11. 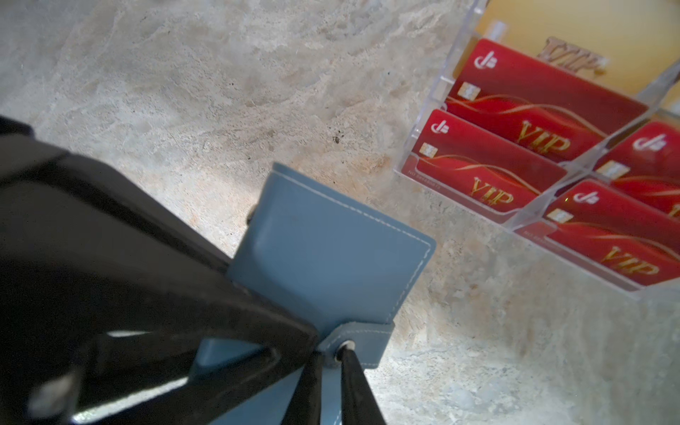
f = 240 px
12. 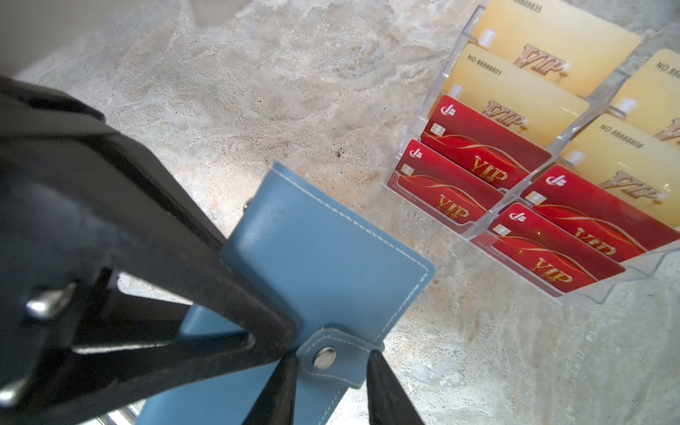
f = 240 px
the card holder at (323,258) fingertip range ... 1.7 inches.
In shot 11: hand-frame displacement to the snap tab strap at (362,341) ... 0.6 inches right, 0.3 inches up, 0.2 inches forward.
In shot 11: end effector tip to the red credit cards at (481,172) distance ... 6.2 inches.
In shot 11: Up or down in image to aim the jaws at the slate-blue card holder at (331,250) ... Up.
